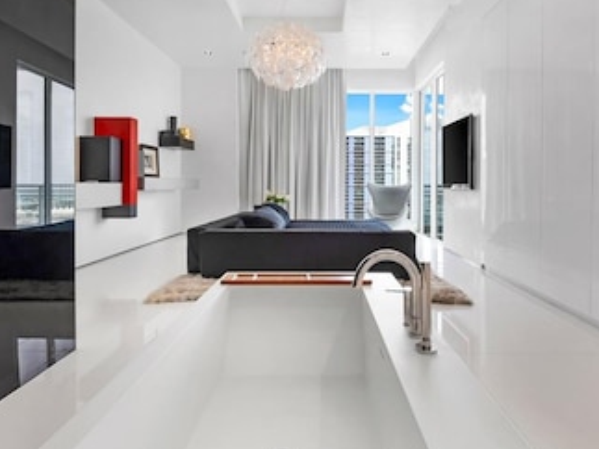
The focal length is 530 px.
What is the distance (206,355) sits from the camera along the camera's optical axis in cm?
193

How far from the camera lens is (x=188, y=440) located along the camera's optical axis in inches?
67.0

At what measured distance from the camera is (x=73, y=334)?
282 cm

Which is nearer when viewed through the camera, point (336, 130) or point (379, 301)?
point (379, 301)

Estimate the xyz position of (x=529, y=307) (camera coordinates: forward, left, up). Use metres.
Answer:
(3.69, -1.63, -0.58)

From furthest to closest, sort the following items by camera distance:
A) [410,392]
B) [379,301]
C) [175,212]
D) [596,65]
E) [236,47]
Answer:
[175,212] > [236,47] > [596,65] > [379,301] > [410,392]

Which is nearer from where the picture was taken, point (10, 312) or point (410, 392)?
point (410, 392)

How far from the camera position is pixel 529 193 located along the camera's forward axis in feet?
13.9

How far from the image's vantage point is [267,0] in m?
6.30

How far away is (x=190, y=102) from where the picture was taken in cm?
896

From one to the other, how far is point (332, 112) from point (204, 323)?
7.63 meters

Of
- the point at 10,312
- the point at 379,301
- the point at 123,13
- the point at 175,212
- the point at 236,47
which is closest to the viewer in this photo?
the point at 379,301

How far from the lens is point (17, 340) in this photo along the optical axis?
2.43 m

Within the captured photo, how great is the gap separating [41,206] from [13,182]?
0.98ft

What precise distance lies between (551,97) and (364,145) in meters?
5.84

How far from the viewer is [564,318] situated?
3405 mm

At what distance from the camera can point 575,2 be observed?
3.40 m

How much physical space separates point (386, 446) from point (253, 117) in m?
8.05

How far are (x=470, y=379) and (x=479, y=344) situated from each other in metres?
1.65

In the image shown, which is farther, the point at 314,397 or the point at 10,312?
the point at 10,312

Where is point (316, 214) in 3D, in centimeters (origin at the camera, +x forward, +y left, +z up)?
(918, -31, 19)

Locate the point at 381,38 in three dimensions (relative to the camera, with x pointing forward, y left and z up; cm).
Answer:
(696, -111, 251)

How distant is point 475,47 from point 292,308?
441 centimetres
